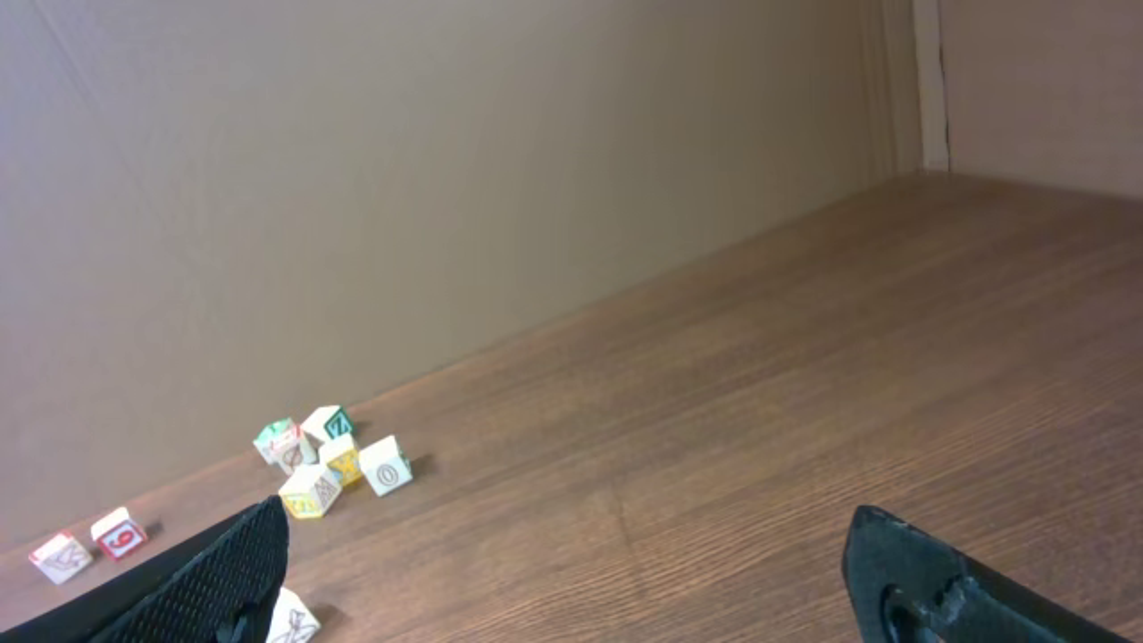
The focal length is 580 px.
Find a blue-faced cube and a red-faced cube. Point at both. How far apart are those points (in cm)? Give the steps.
Blue-faced cube: at (327, 425), depth ≈ 55.0 cm
Red-faced cube: at (116, 533), depth ≈ 51.5 cm
Gap in the image plane ≈ 19.8 cm
Depth gap = 55.0 − 51.5 = 3.5 cm
Distance = √(gap in the image plane² + depth gap²) = √(19.8² + 3.5²) = 20.1 cm
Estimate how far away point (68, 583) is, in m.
0.508
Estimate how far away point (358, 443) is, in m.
0.553
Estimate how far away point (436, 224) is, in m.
0.592
